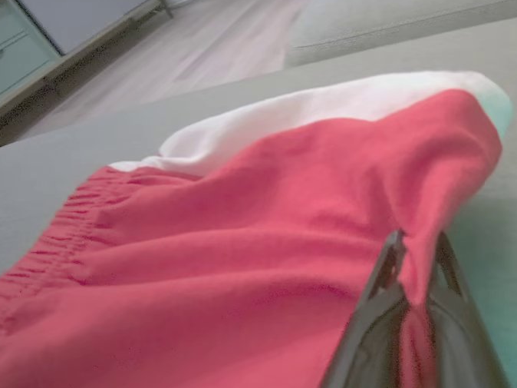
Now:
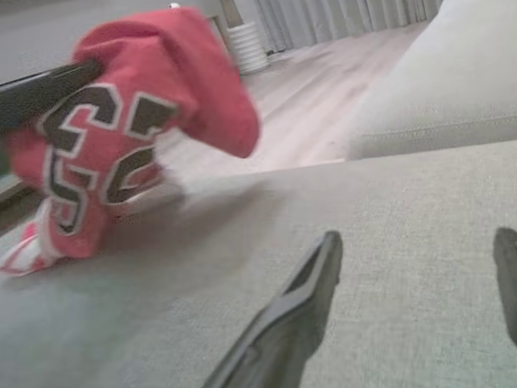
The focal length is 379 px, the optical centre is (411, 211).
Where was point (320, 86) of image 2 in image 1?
[259, 13]
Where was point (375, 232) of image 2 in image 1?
hidden
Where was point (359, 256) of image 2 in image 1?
hidden
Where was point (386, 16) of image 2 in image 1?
out of view
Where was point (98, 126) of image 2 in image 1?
moved
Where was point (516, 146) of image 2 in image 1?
[454, 31]
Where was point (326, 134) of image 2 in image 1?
[272, 65]
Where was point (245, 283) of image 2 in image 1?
hidden
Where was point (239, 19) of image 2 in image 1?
out of view
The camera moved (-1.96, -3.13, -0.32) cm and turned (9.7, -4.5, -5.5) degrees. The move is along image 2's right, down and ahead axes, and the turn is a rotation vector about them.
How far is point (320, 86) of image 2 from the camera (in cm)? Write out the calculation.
In image 1: (259, 13)
Lens distortion: small
With the camera's turn undone = (259, 13) rotated by (-9.7, 4.5, 5.5) degrees = (317, 82)
Parallax in y = 82 - 86 = -4 px, too small to triangulate
Depth ~ 221.1 cm
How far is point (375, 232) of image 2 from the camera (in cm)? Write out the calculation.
In image 1: hidden, so can't triangulate
Depth ~ 24.7 cm
